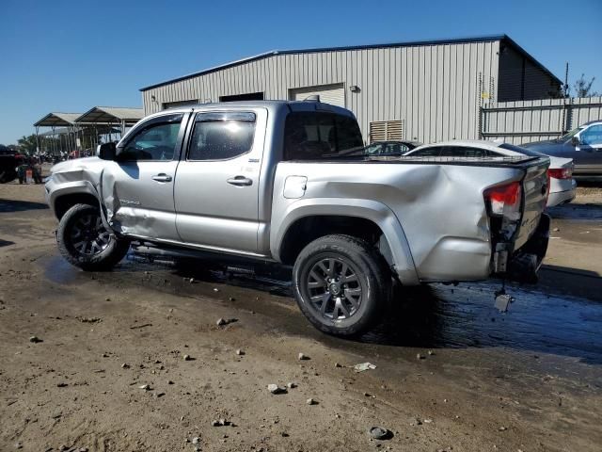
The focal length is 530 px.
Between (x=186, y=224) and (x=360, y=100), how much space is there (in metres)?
18.2

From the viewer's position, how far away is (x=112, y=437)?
2.87 meters

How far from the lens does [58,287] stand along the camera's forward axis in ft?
19.5

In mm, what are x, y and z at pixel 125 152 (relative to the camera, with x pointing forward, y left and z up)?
(5871, 1957, 824)

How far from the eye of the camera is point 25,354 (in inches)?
159

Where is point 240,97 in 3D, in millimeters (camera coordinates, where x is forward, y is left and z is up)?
(26594, 3065, 6486)

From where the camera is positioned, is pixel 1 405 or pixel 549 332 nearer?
pixel 1 405

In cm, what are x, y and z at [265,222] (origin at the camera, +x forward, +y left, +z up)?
(471, 32, 3)

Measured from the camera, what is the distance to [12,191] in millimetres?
17922

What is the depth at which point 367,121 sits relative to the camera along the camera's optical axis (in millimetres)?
22406

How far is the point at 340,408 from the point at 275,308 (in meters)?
2.10

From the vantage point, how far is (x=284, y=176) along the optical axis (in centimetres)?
456

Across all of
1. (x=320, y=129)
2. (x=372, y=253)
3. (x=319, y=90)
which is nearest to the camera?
(x=372, y=253)

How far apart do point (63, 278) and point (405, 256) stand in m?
4.38

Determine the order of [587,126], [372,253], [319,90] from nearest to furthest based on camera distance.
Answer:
[372,253]
[587,126]
[319,90]

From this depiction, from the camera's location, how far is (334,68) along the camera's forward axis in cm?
2264

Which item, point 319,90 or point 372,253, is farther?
point 319,90

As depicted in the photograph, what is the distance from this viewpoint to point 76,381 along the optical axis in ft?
11.6

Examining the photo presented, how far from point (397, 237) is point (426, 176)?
1.67 ft

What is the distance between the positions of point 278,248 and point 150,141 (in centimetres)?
215

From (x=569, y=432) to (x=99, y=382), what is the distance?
2.93 m

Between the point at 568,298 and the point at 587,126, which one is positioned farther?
the point at 587,126

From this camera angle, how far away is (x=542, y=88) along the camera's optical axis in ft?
88.8
